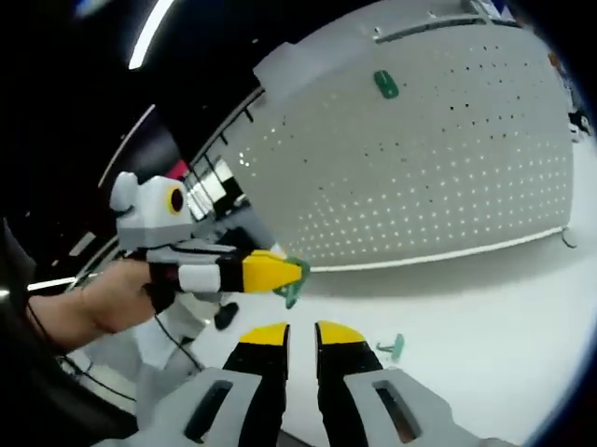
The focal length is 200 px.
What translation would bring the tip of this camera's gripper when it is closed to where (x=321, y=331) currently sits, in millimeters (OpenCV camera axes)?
(-1, -1, -31)

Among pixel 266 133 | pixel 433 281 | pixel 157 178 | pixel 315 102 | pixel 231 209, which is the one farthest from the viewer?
pixel 231 209

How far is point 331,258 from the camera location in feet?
1.473

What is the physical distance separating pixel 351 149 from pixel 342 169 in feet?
0.125

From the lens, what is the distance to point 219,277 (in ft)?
0.438

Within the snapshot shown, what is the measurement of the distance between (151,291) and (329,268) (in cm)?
39.4

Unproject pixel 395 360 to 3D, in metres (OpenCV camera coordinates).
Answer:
(0.130, 0.183, 0.210)

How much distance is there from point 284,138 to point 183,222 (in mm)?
231

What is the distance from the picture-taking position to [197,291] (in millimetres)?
126

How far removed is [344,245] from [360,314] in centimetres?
14.8

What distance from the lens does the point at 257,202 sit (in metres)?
0.450

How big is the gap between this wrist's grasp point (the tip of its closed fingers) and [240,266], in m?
0.065

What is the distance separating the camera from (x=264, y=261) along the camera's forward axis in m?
0.148

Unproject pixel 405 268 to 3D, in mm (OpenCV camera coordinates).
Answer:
(204, 75, 348)

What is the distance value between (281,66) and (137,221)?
3.045 metres

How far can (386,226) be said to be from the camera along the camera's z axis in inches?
13.13

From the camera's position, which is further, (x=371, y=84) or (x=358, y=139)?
(x=358, y=139)

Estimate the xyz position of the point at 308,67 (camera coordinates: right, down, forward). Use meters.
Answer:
(0.085, -2.223, 2.008)

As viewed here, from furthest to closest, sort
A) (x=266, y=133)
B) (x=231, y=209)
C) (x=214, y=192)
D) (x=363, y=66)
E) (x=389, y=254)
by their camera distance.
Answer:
(x=214, y=192) > (x=231, y=209) > (x=389, y=254) > (x=266, y=133) > (x=363, y=66)

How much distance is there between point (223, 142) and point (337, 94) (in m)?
4.831

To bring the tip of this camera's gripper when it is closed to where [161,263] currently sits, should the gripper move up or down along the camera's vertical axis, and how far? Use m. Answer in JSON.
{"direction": "up", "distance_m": 0.030}

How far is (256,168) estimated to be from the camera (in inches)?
15.35

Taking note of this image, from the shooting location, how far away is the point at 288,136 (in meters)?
0.315

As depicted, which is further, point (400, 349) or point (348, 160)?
point (348, 160)

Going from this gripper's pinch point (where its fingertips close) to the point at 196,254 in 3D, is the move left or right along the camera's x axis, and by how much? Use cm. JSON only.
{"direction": "left", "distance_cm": 9.7}

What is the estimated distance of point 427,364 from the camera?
175 millimetres

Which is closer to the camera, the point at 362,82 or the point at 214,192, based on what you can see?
the point at 362,82
